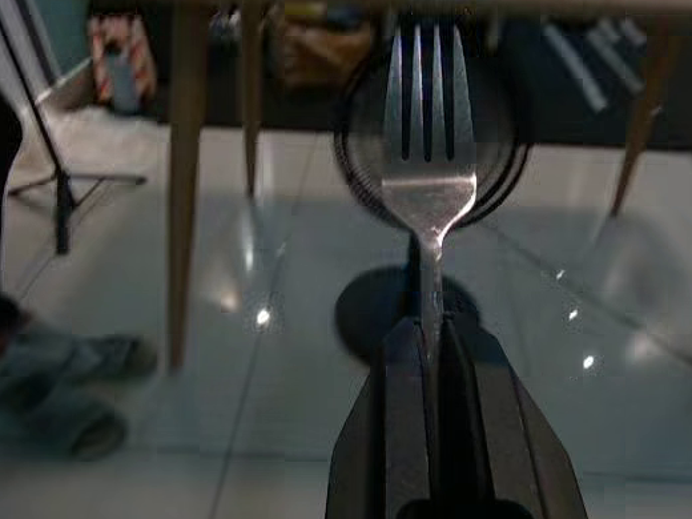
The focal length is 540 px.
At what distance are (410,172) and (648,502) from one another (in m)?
0.931

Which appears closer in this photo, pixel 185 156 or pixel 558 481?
pixel 558 481

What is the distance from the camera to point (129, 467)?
877mm

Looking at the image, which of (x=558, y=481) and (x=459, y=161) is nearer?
(x=558, y=481)

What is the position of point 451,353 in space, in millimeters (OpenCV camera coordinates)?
(17, 15, 86)

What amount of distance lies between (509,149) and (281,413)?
0.585m

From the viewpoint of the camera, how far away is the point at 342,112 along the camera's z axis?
35.10 inches

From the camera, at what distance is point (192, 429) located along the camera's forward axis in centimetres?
93.0

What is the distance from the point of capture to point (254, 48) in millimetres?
1203

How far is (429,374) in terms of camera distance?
0.087m

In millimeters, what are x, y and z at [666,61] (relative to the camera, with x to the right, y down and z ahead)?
(660, -407, 1094)

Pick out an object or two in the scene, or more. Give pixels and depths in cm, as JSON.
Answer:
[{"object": "silver fork", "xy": [429, 193], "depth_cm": 11.9}]

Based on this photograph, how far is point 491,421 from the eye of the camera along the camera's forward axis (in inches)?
2.83

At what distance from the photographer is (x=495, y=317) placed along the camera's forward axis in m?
1.143

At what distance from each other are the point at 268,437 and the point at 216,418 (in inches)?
3.90

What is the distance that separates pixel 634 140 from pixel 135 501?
1252mm

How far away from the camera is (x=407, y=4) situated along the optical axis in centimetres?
60.6

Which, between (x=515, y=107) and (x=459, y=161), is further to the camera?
(x=515, y=107)
